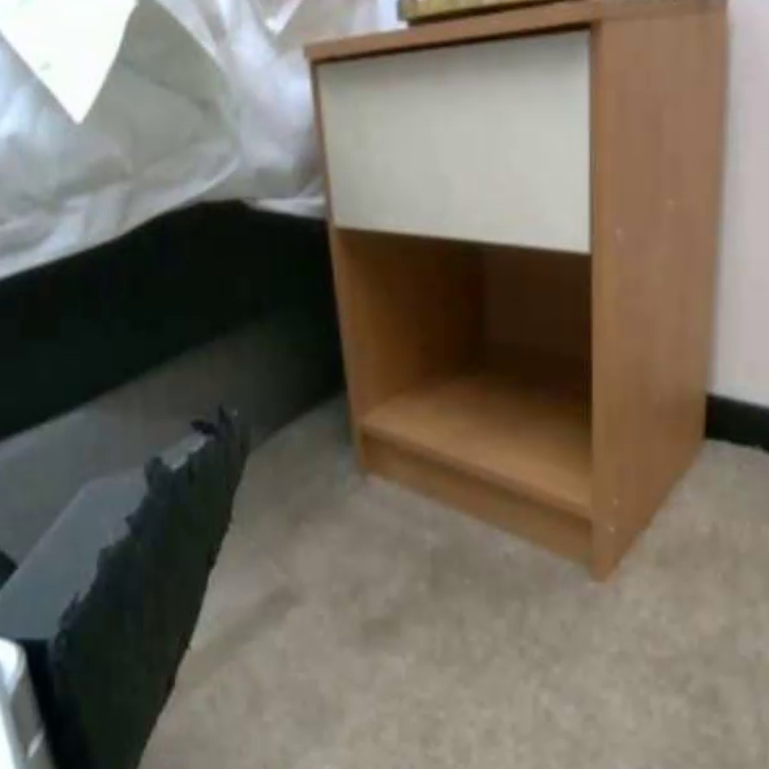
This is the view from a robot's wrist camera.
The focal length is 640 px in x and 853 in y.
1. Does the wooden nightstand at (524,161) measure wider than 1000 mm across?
no
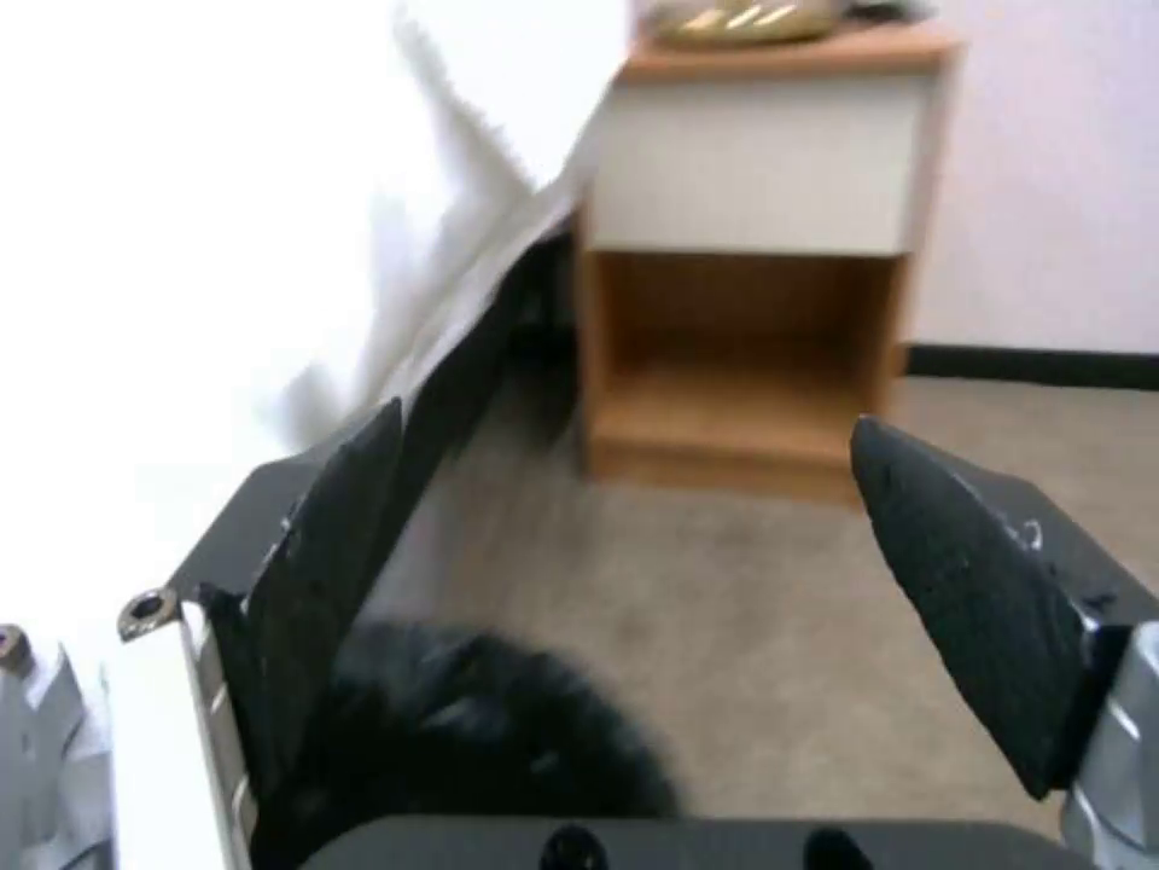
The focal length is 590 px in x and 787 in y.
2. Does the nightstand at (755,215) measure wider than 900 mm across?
no
